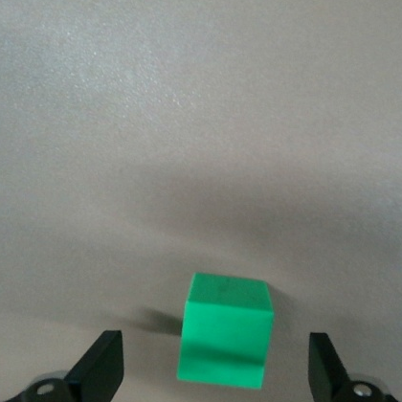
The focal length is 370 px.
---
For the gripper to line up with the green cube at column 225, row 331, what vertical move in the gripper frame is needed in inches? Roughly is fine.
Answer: 1 inch up
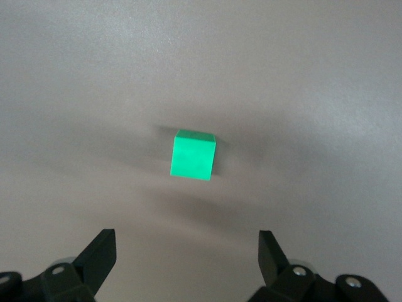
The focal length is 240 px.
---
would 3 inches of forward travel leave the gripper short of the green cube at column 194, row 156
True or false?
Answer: false
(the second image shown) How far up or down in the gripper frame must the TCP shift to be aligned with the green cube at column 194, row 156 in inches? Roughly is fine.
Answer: 2 inches up
